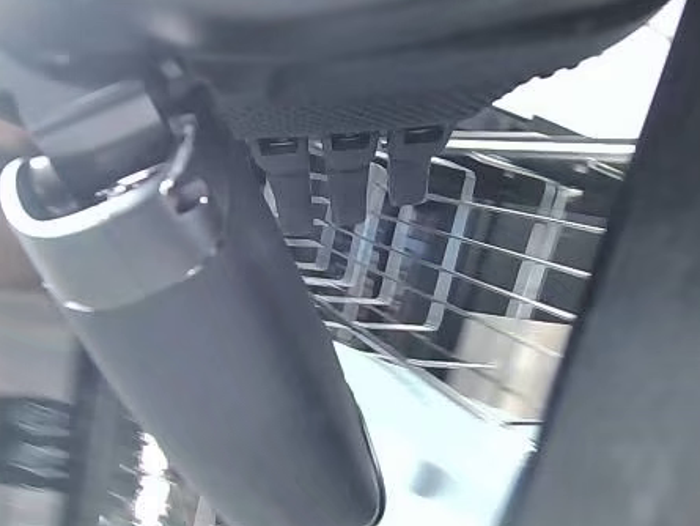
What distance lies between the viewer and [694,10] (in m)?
0.05

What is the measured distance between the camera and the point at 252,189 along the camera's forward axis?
6.3 centimetres

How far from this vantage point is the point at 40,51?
4.8cm

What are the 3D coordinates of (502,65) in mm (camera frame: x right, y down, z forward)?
(19, -25, 63)

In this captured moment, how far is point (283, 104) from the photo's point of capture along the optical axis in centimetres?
6.8

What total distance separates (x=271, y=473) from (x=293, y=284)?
3.0cm

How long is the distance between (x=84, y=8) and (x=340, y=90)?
32 mm

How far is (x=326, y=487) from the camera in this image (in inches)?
3.11

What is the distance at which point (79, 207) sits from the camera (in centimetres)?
5.6

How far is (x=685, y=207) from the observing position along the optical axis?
0.05 m

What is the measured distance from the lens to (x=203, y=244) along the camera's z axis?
0.181 feet

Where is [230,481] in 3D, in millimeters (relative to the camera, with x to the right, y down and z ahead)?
(-19, 34, 71)

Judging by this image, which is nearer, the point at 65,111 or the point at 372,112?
the point at 65,111

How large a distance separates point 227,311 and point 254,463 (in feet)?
0.09

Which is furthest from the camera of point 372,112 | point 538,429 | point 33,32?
point 372,112

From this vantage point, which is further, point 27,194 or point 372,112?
point 372,112

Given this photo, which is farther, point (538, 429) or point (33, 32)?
point (538, 429)

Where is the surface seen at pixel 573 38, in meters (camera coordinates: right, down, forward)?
(0.026, -0.027, 0.061)

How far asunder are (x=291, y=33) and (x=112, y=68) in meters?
0.02

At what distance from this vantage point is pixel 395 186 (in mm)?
160

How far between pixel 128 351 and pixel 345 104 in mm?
49

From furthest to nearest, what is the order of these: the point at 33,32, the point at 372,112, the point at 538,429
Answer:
the point at 372,112, the point at 538,429, the point at 33,32
